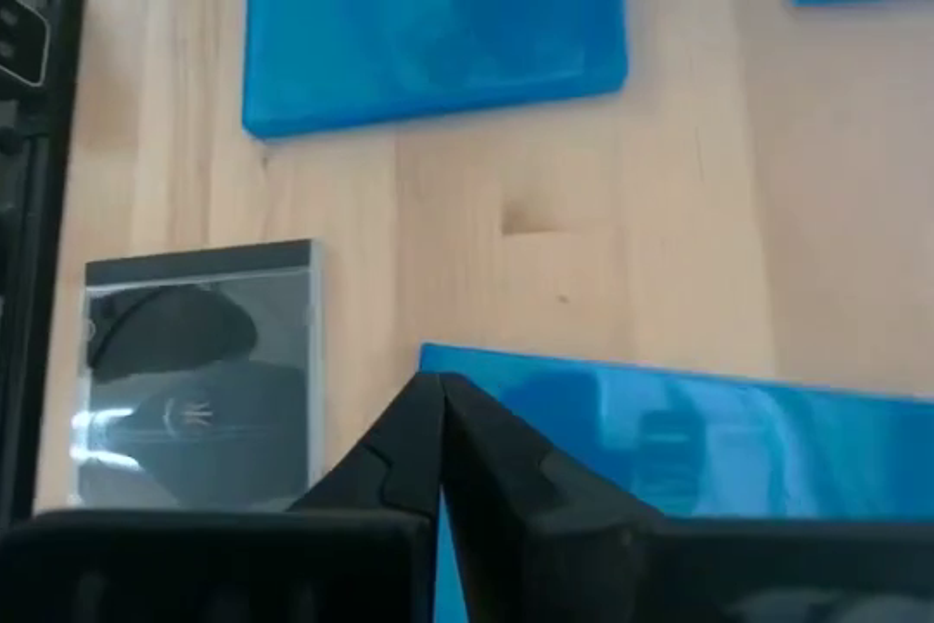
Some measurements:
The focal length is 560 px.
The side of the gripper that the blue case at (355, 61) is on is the left.
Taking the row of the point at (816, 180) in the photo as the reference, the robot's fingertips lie below it.
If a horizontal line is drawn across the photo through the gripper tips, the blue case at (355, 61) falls above it.
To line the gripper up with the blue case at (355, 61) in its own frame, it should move 2.5 cm to the left and 7.2 cm up.
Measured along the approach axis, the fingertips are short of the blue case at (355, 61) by 18.0 cm.
